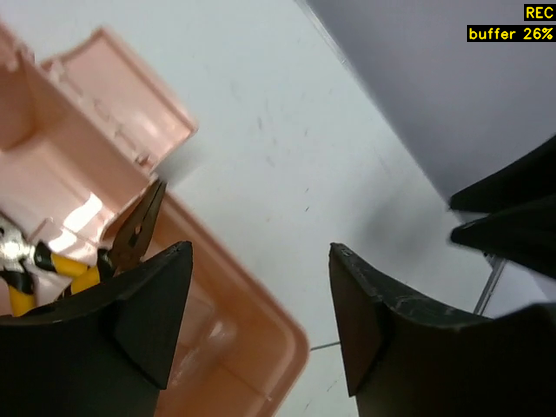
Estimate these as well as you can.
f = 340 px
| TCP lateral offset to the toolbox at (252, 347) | 11 millimeters to the left |
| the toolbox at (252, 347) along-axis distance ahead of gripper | 11 millimeters |
